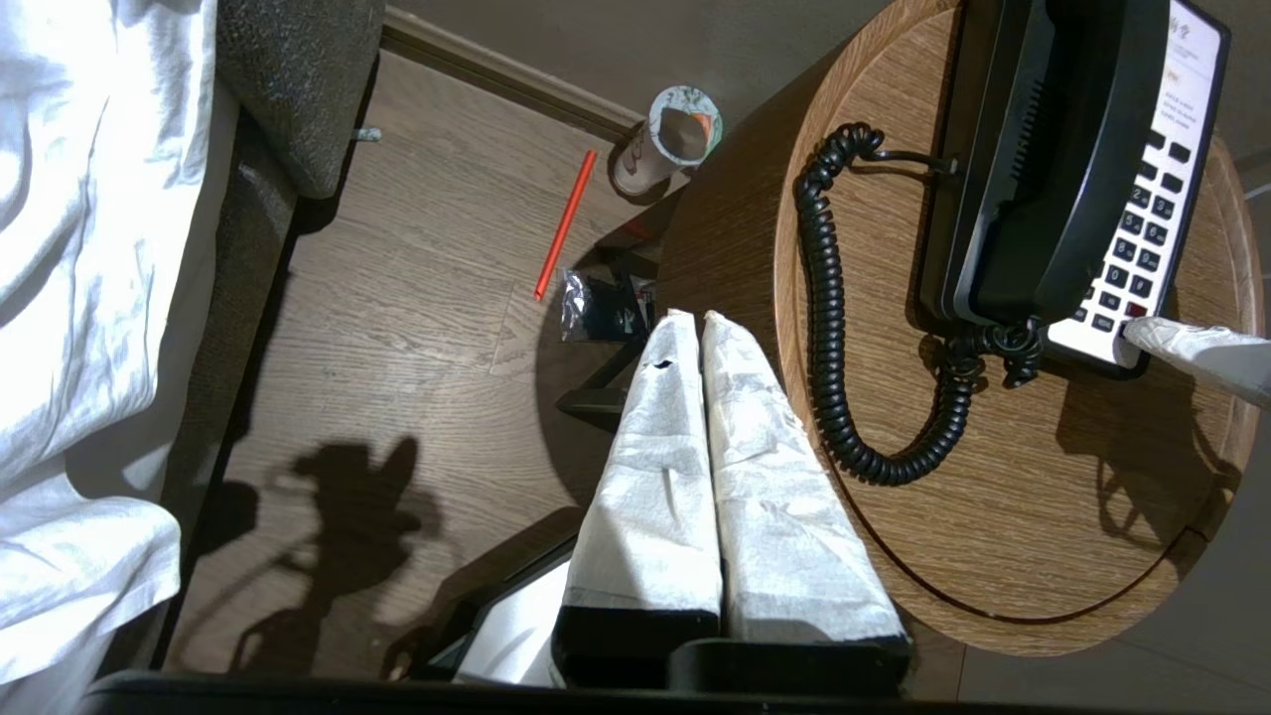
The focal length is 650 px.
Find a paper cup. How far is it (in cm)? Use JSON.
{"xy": [676, 140], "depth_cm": 79.3}
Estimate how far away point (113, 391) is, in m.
0.270
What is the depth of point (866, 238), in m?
0.339
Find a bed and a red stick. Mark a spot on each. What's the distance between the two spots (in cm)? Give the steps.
Bed: pixel (88, 298), depth ≈ 26.1 cm
Red stick: pixel (566, 225), depth ≈ 91.9 cm
Difference in the image plane ≈ 21.2 cm
Depth difference = 91.9 - 26.1 = 65.8 cm
Straight-line distance = sqrt(difference in the image plane^2 + depth difference^2) = sqrt(21.2^2 + 65.8^2) = 69.1 cm
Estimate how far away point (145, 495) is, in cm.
41.8
